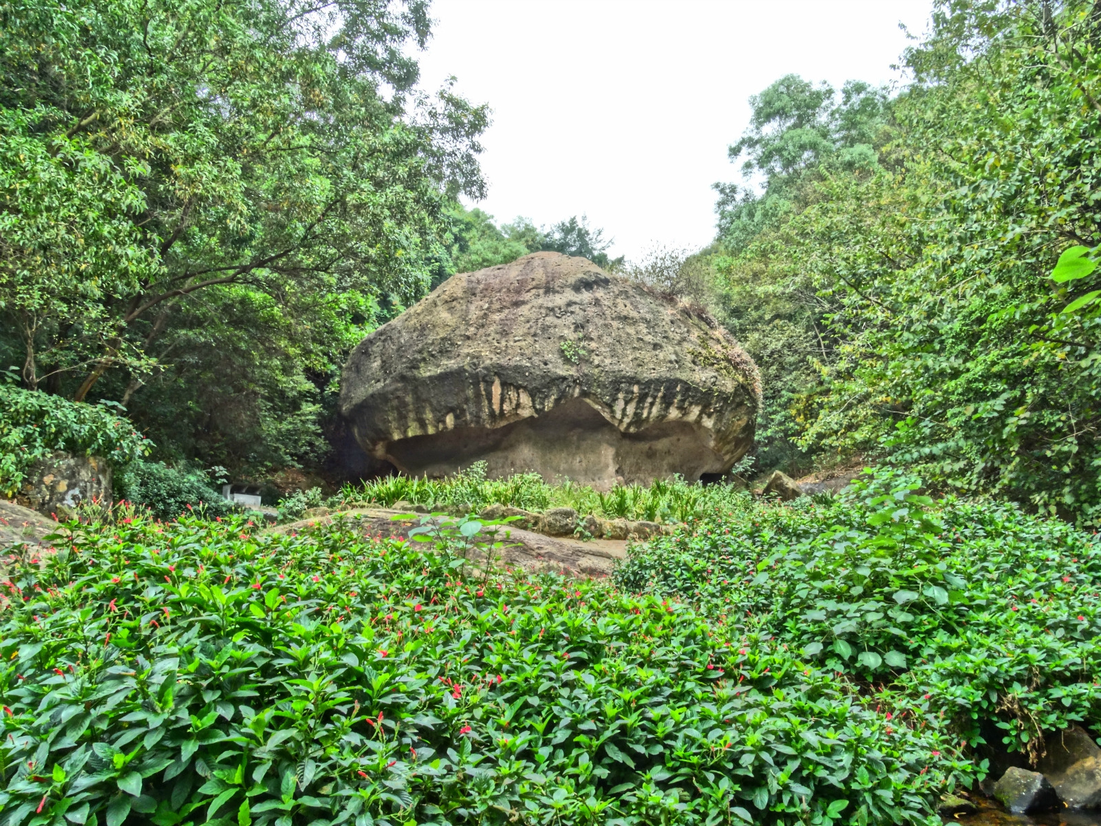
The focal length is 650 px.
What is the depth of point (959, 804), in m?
3.396
